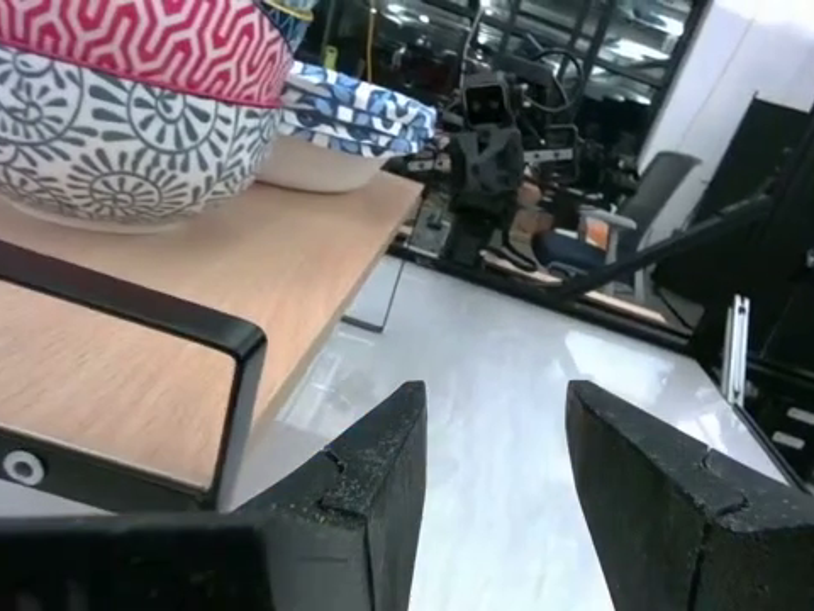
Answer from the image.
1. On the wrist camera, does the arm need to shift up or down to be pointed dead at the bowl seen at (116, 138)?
Up.
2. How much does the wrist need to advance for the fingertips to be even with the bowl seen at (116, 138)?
7 cm.
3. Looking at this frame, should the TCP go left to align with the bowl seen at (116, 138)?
Yes.
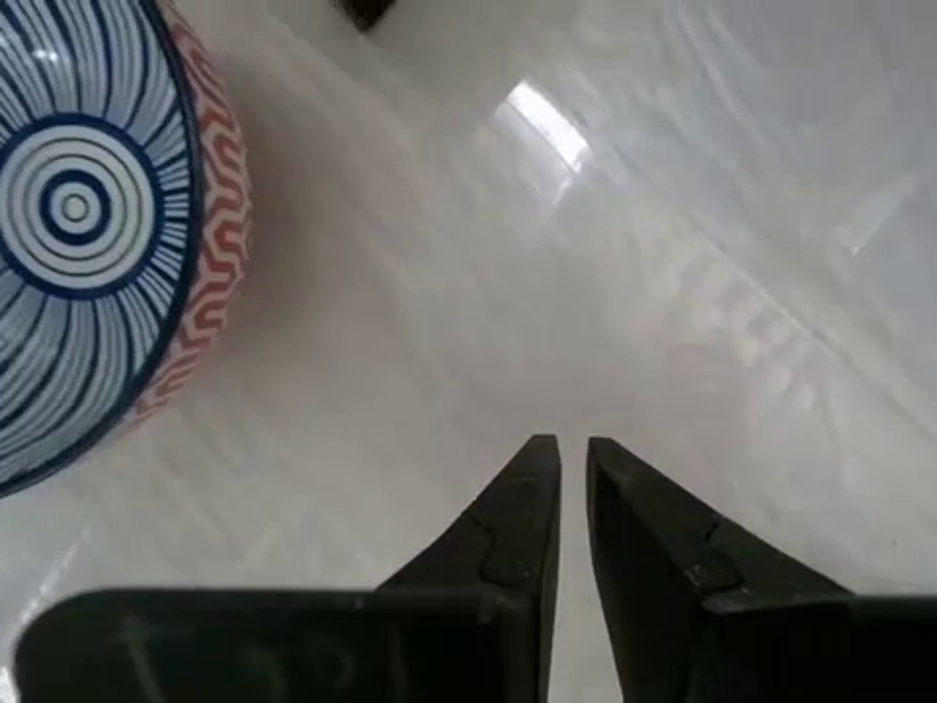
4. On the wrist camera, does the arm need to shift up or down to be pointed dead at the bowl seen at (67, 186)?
Up.
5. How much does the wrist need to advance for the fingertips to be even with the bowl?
7 cm.
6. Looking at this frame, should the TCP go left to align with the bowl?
Yes.
